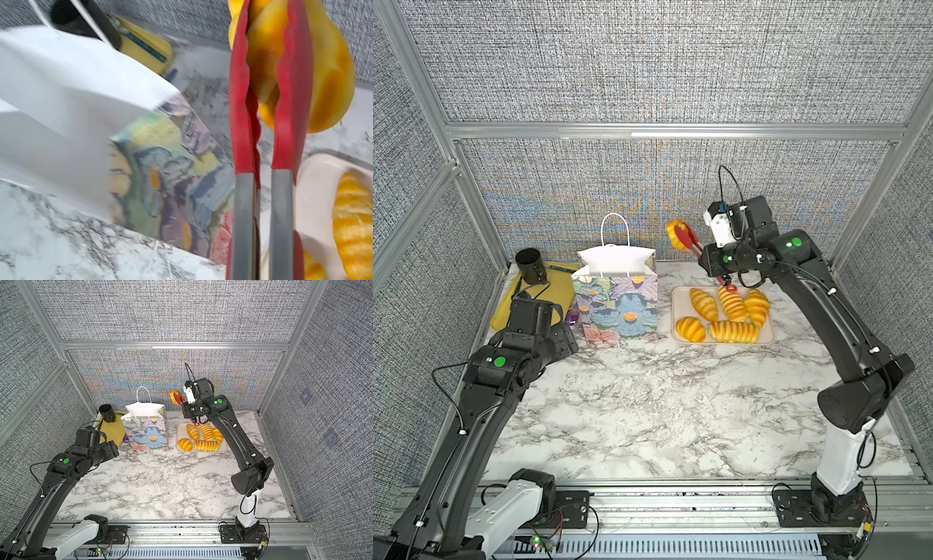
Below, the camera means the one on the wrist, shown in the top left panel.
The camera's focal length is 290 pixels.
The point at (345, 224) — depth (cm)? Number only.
32
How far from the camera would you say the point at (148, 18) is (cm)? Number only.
70
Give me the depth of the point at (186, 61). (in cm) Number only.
59
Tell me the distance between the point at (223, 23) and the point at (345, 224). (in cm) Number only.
41
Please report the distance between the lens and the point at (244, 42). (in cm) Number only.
11
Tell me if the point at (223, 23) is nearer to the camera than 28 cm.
nope
